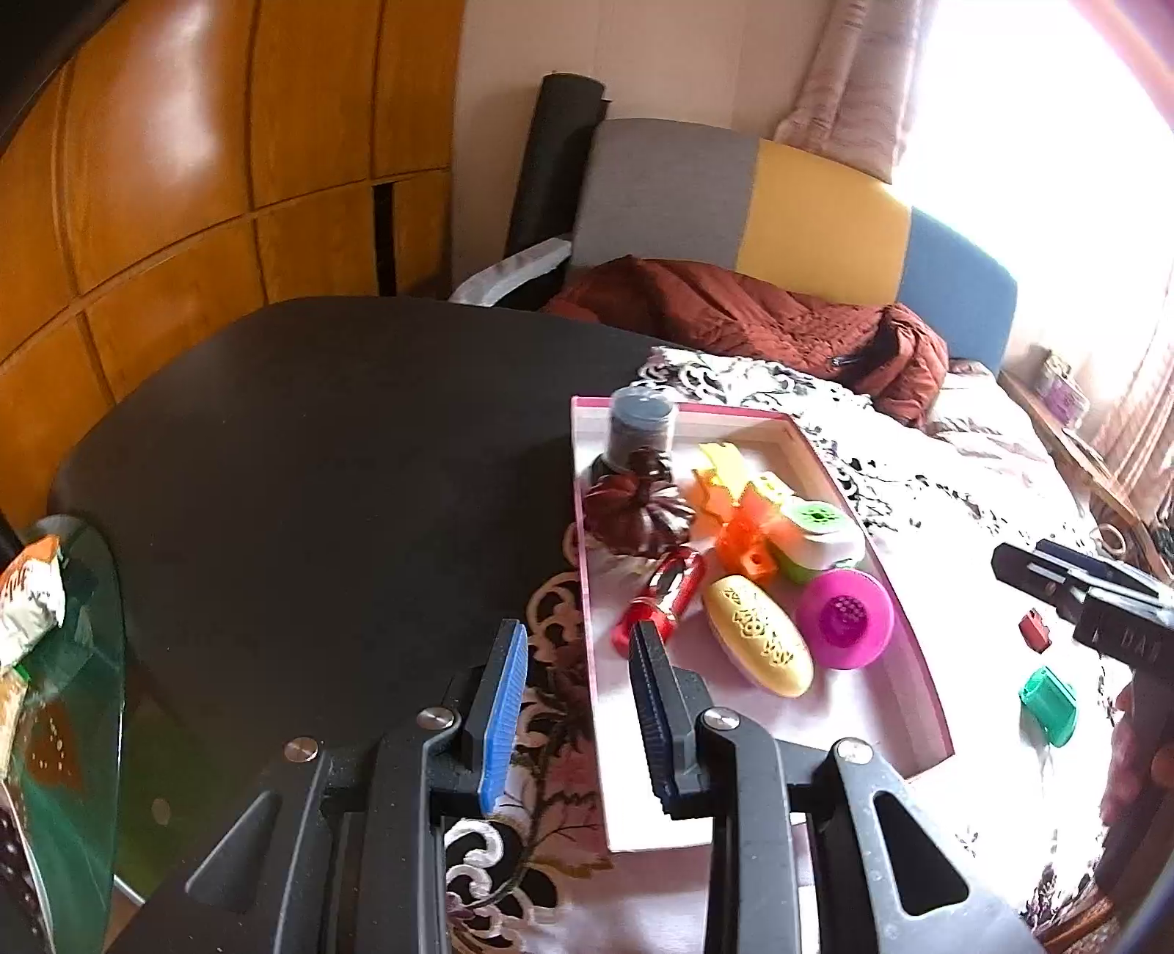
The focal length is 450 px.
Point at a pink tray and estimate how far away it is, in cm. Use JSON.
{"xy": [910, 660], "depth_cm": 19.9}
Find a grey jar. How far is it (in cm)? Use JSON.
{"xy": [642, 434], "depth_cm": 26.9}
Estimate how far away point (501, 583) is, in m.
0.253
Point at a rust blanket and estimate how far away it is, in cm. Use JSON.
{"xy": [734, 315], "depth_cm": 67.5}
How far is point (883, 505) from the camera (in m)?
0.331
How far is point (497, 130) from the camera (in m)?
0.987
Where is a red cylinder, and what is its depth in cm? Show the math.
Position in the image: (664, 595)
Opposite edges: (641, 590), (681, 617)
Size in the image = sqrt((681 - 641)**2 + (617 - 590)**2) = 48 px
Real size ~ 2.4 cm
Distance from the camera = focal length * real size / size in the image = 450 * 2.4 / 48 = 22.5 cm
